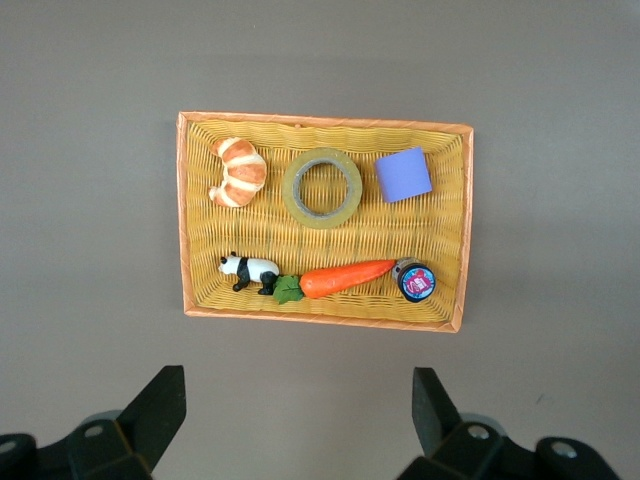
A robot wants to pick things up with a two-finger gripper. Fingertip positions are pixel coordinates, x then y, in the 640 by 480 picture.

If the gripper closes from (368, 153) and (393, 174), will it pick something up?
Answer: No

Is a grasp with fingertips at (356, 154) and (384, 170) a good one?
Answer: No

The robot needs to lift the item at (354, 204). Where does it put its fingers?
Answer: [[294, 144], [316, 185]]

